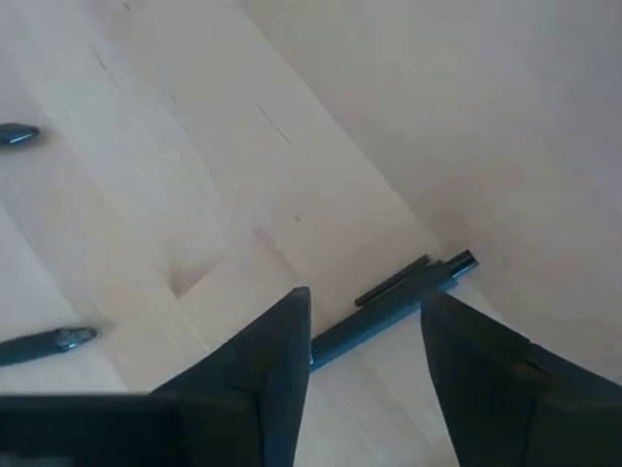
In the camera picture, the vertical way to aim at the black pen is down.
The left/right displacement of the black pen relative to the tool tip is one centimetre right.
